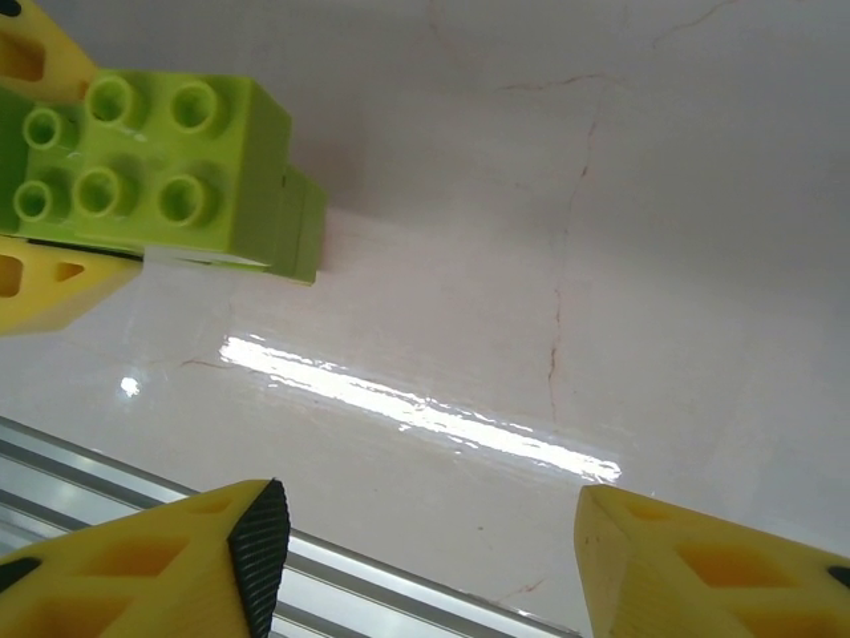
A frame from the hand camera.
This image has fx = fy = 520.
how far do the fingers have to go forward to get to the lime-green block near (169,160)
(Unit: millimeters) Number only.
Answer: 47
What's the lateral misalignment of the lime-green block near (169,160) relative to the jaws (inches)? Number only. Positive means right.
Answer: -2.2
